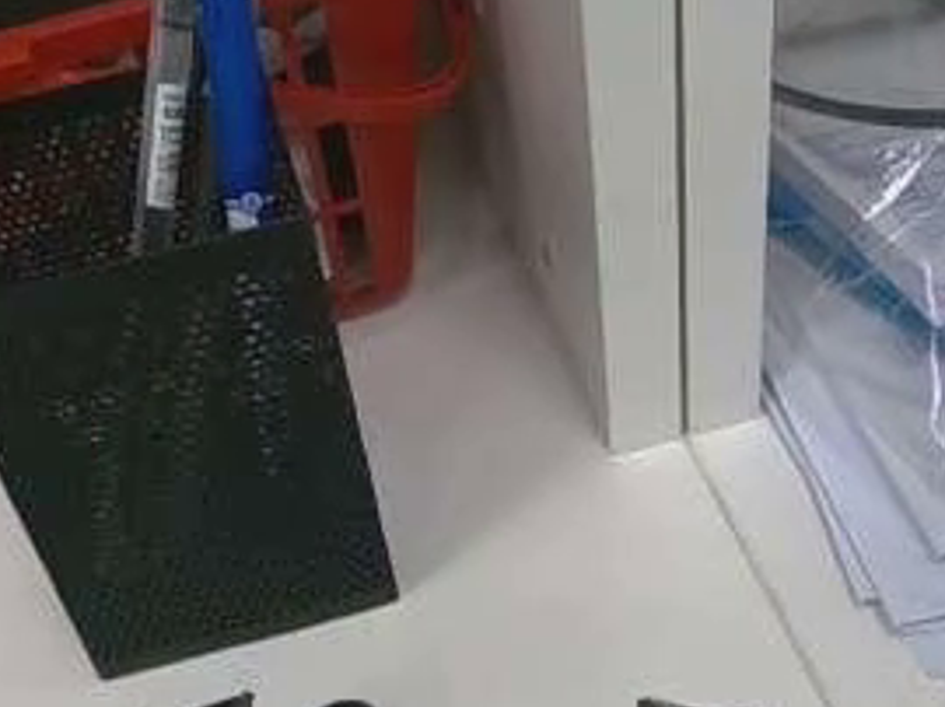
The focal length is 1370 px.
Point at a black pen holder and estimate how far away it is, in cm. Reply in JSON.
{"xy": [162, 400], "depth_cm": 26.3}
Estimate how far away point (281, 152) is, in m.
0.27
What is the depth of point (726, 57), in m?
0.27
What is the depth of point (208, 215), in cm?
29.1
